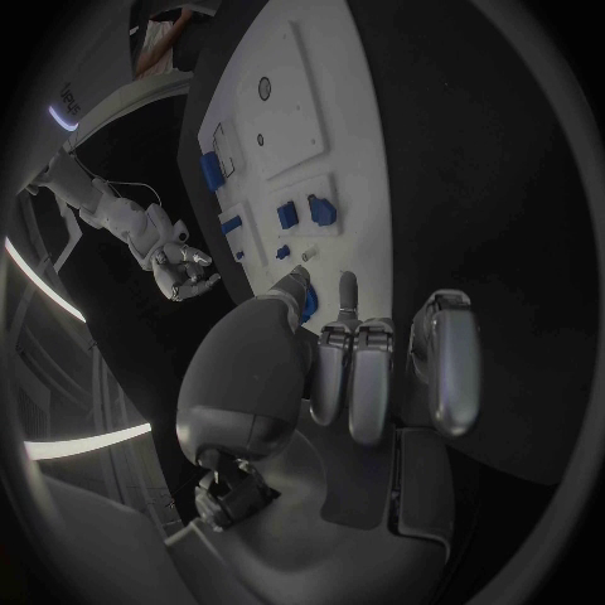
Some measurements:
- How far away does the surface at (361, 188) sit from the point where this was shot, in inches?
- 5.2 in.
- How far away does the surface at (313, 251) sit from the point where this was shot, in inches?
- 8.2 in.
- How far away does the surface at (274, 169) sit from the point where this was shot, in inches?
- 7.0 in.
